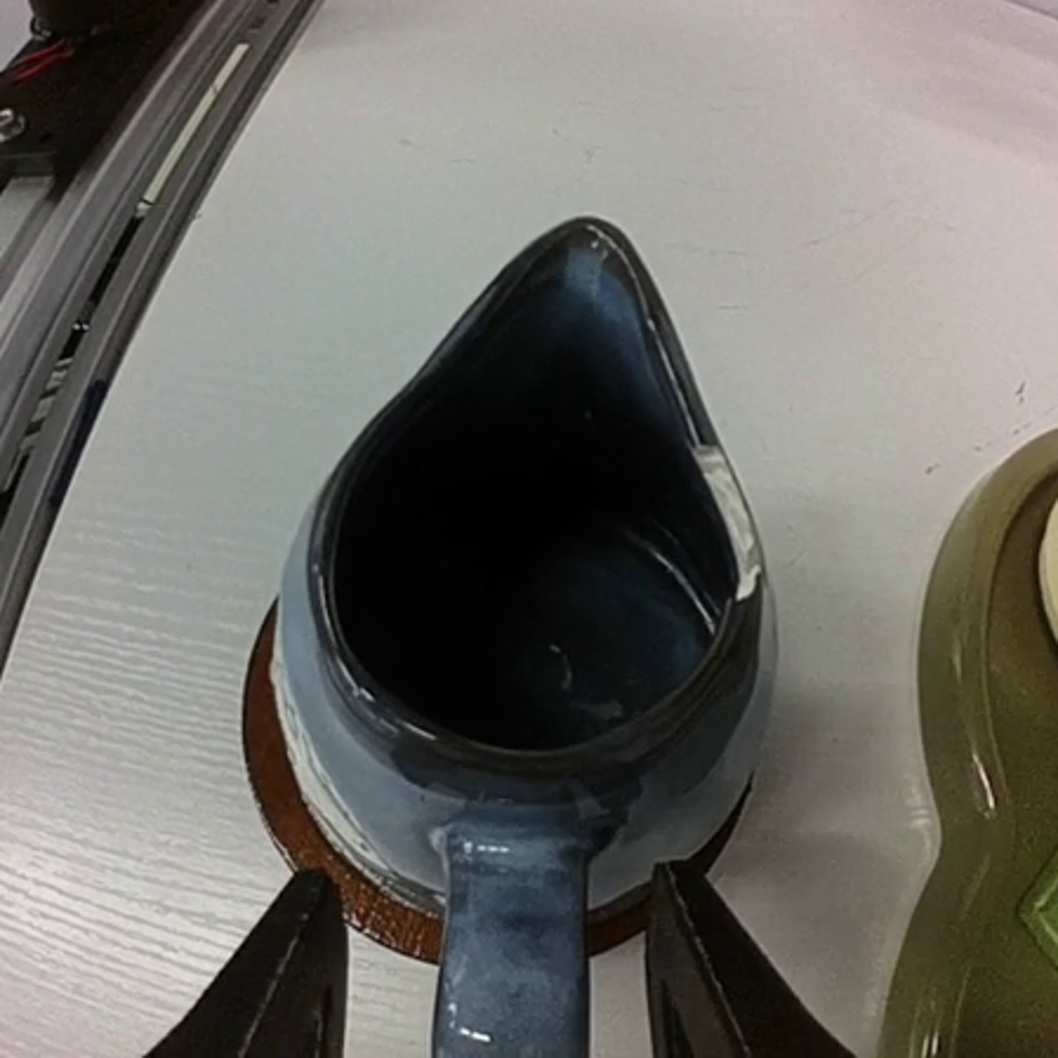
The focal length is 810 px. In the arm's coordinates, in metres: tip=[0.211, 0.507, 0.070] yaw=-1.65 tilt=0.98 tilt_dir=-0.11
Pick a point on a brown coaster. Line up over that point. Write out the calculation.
Brown coaster: pixel (401, 927)
Spot straight below the gripper: (496, 906)
Gap right in the picture ≈ -0.017 m
Gap up in the picture ≈ -0.003 m
Picture right, in the arm's axes = (cos(yaw), sin(yaw)) = (cos(-1.65), sin(-1.65)) = (-0.079, -0.997)
Picture up, in the arm's axes = (-sin(yaw), cos(yaw)) = (0.997, -0.079)
Move = gap right × picture right + gap up × picture up = -0.017 × (-0.079, -0.997) + (-0.003) × (0.997, -0.079) = (-0.002, 0.017) m
New position = tip + move = (0.211, 0.507) + (-0.002, 0.017) = (0.209, 0.524) m
Length of the move = √((-0.002)² + 0.017²) = 0.017 m
Lined up before the move (within 0.02 m)? 0.017 < 0.02, so yes
